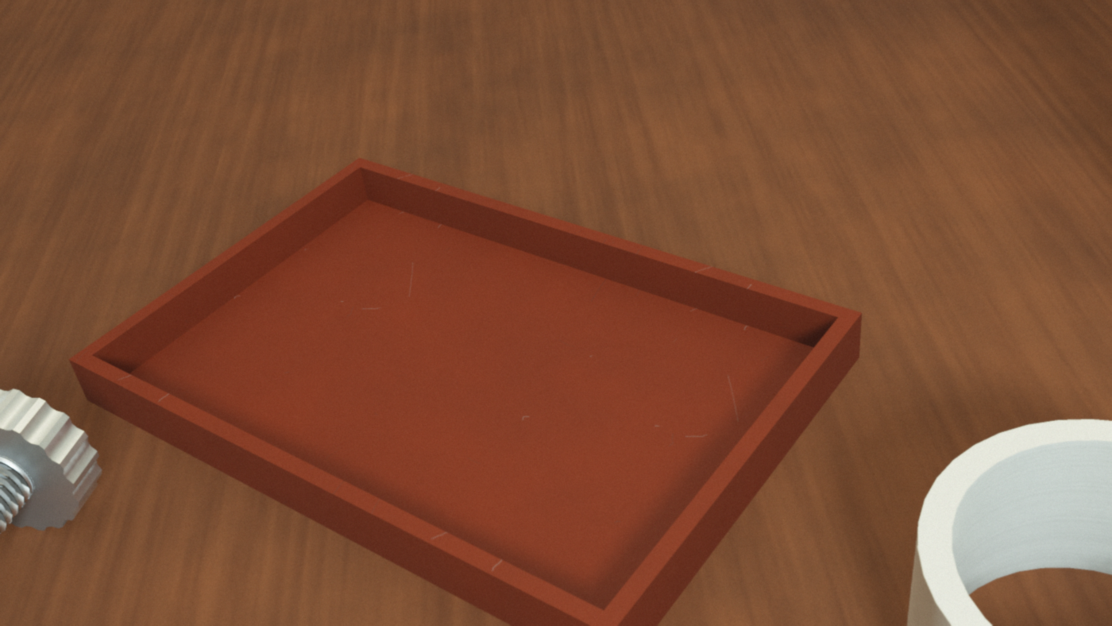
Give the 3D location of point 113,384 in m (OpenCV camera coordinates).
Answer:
(-0.149, 0.024, 0.412)

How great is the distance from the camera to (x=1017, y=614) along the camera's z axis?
323 mm

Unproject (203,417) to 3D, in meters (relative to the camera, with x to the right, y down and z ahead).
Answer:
(-0.113, 0.033, 0.391)

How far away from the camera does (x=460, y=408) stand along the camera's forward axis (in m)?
0.406

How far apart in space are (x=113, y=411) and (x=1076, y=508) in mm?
310

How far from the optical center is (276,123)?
0.587 meters

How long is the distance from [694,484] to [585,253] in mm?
117

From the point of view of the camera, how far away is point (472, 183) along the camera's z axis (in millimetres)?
525

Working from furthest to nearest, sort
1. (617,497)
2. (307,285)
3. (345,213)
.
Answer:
(345,213) > (307,285) > (617,497)

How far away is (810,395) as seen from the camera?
38.1 cm

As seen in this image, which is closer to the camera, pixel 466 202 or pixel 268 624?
pixel 268 624

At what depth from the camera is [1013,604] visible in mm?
326

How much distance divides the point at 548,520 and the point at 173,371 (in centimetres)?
16.0

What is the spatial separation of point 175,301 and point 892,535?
26.4 cm

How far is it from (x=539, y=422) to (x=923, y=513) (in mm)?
141

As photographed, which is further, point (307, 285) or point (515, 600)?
point (307, 285)

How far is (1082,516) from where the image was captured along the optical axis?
1.053 feet

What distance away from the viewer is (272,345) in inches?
17.49

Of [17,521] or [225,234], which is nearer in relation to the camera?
[17,521]

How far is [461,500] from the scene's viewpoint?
373 millimetres

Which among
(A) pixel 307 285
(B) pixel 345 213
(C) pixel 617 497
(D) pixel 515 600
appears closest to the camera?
(D) pixel 515 600

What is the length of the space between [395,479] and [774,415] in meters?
0.119

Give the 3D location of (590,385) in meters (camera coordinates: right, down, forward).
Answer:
(0.012, 0.024, 0.408)
